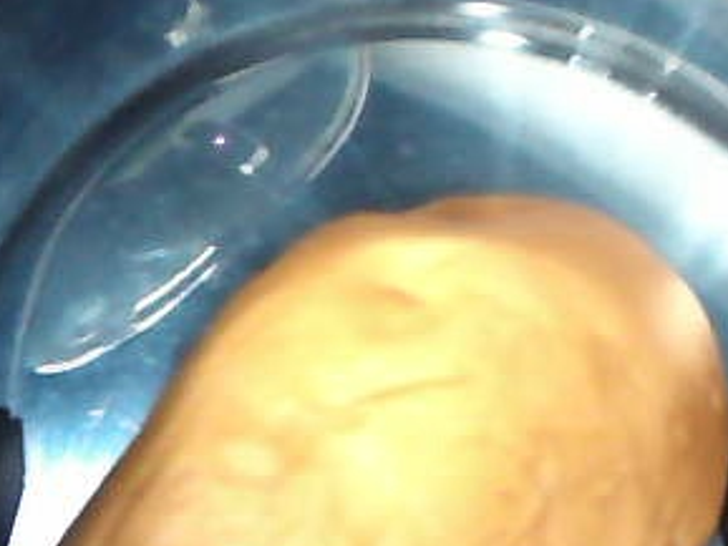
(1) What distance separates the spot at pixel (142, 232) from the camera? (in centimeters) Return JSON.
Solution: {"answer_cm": 17.1}
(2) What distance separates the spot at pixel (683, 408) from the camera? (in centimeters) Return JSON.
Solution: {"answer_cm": 9.7}
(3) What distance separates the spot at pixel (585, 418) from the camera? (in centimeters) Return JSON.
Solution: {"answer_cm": 9.2}
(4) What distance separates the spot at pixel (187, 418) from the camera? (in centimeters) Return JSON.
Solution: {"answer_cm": 9.3}
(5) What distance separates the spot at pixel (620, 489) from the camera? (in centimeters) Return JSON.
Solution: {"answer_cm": 9.3}
